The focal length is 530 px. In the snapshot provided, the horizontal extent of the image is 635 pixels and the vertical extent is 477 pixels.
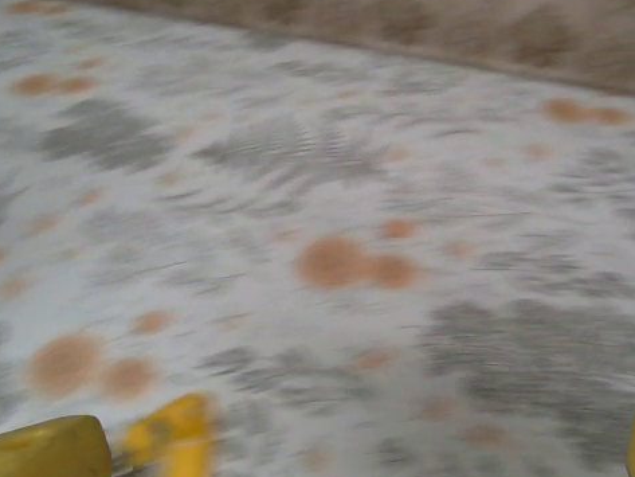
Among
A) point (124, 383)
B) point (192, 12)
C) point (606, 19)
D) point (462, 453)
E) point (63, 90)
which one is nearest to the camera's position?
point (462, 453)

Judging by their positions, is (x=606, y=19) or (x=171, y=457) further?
(x=606, y=19)

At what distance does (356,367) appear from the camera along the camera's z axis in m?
0.306

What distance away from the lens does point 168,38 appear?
22.65 inches

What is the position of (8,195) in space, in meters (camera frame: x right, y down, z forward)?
(-0.238, -0.033, 0.424)

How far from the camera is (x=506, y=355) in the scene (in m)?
0.303

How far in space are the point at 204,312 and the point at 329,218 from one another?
0.365 ft

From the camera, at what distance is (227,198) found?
0.407 metres

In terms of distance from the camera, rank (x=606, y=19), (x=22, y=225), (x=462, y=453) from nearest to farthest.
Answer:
1. (x=462, y=453)
2. (x=22, y=225)
3. (x=606, y=19)

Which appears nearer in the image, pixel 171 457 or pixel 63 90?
pixel 171 457

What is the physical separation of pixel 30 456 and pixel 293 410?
22.4 centimetres

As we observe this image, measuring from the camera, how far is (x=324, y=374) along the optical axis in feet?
0.998

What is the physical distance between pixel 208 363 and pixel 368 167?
0.198 metres

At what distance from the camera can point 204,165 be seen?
43.2 centimetres

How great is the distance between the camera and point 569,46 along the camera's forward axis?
19.05 inches

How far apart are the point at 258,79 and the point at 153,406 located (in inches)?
12.90

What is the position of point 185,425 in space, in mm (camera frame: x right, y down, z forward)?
(-70, 100, 287)

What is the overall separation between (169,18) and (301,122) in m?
0.257

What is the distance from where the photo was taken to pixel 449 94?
481 mm

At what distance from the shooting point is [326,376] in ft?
0.995

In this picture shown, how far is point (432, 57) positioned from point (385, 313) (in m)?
0.324

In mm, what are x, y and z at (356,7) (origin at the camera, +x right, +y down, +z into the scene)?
(41, -240, 540)
